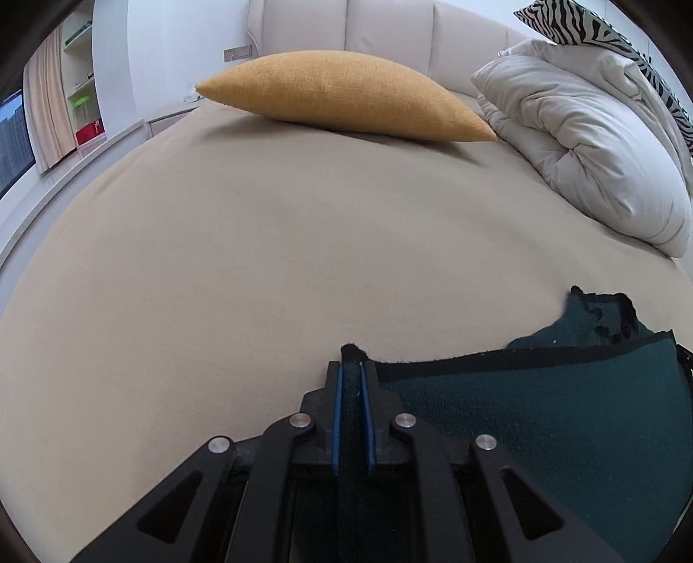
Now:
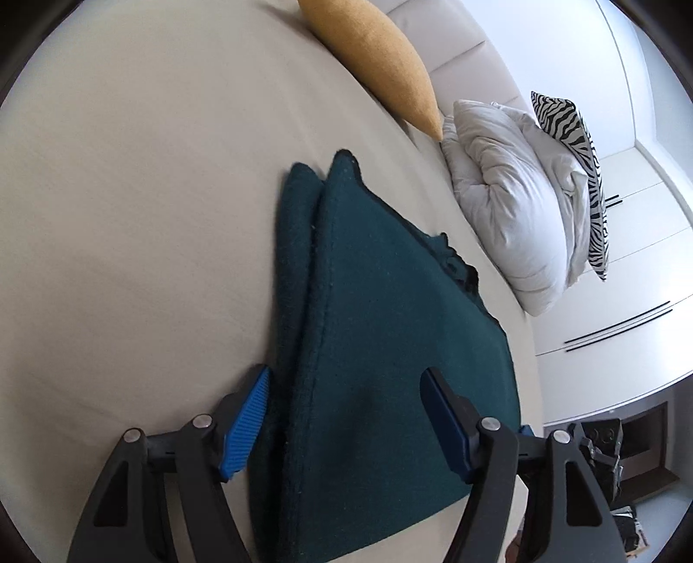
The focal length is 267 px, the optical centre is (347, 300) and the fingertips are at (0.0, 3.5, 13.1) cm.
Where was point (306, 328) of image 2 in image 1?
out of view
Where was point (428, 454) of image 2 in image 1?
out of view
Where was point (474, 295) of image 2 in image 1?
[636, 329]
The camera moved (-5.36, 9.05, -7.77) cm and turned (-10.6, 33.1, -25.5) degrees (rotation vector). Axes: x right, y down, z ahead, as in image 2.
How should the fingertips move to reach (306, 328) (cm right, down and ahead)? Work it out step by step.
Match in image 1: out of view, so can't triangulate
Depth by eye ≈ 11.1 cm
Right of the camera = (x − centre x) × depth / focal length = (306 − 347) × 11.1 / 267 = -1.7 cm
Down from the camera = (y − centre y) × depth / focal length = (328 − 300) × 11.1 / 267 = 1.2 cm
From the fingertips = (right, down, depth) − fingertips = (-1.7, 1.2, 11.1) − (0.0, 3.5, 13.1) = (-1.7, -2.3, -2.0) cm
Between the fingers? no
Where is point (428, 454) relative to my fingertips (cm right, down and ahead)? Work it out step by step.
Match in image 1: out of view, so can't triangulate
Depth by eye ≈ 14.8 cm
Right of the camera ≈ 5.3 cm
Down from the camera ≈ 10.1 cm
From the fingertips = (right, down, depth) − fingertips = (5.3, 10.1, 14.8) − (0.0, 3.5, 13.1) = (5.3, 6.6, 1.7) cm
Between the fingers? no
